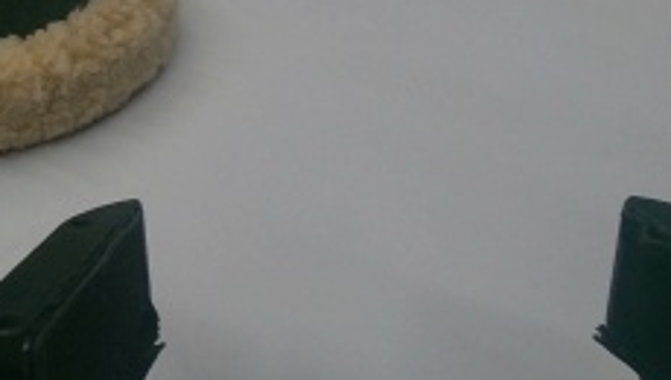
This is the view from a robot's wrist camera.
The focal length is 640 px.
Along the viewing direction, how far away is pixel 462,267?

Around 0.17 m.

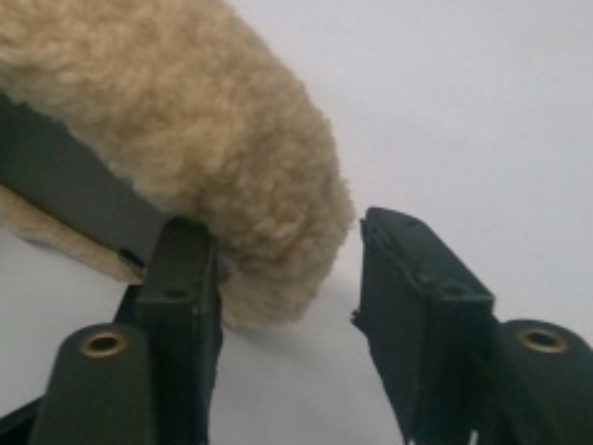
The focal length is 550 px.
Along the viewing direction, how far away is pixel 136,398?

Around 0.06 m.

